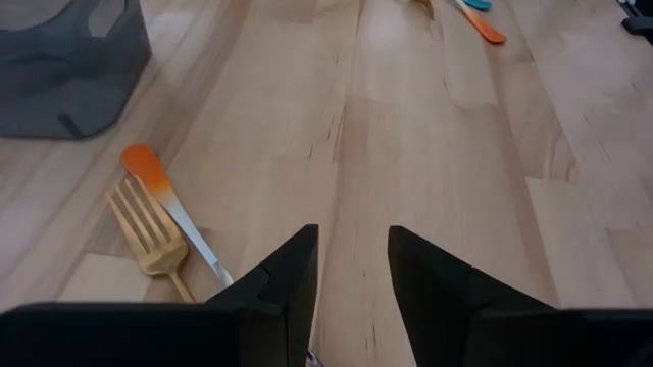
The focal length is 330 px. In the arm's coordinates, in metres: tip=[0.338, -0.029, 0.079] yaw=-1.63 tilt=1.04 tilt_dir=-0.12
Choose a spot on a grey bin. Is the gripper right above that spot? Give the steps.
Grey bin: at (76, 51)
Spot straight below the gripper: (334, 323)
Offset right in the image: about -0.157 m
Offset up in the image: about 0.128 m
Image right, in the arm's axes = (cos(yaw), sin(yaw)) = (cos(-1.63), sin(-1.63)) = (-0.059, -0.998)
Image up, in the arm's axes = (-sin(yaw), cos(yaw)) = (0.998, -0.059)
Move = offset right * image right + offset up * image up = -0.157 * (-0.059, -0.998) + 0.128 * (0.998, -0.059) = (0.137, 0.149) m
New position = tip + move = (0.338, -0.029) + (0.137, 0.149) = (0.475, 0.120) m
Distance to move = sqrt(0.137^2 + 0.149^2) = 0.202 m
Lined up (within 0.02 m)? 0.202 >= 0.02, so no
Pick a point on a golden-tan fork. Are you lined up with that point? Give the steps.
Golden-tan fork: at (159, 253)
Spot straight below the gripper: (334, 323)
Offset right in the image: about -0.099 m
Offset up in the image: about 0.034 m
Image right, in the arm's axes = (cos(yaw), sin(yaw)) = (cos(-1.63), sin(-1.63)) = (-0.059, -0.998)
Image up, in the arm's axes = (-sin(yaw), cos(yaw)) = (0.998, -0.059)
Move = offset right * image right + offset up * image up = -0.099 * (-0.059, -0.998) + 0.034 * (0.998, -0.059) = (0.040, 0.097) m
New position = tip + move = (0.338, -0.029) + (0.040, 0.097) = (0.378, 0.068) m
Distance to move = sqrt(0.040^2 + 0.097^2) = 0.105 m
Lined up (within 0.02 m)? 0.105 >= 0.02, so no
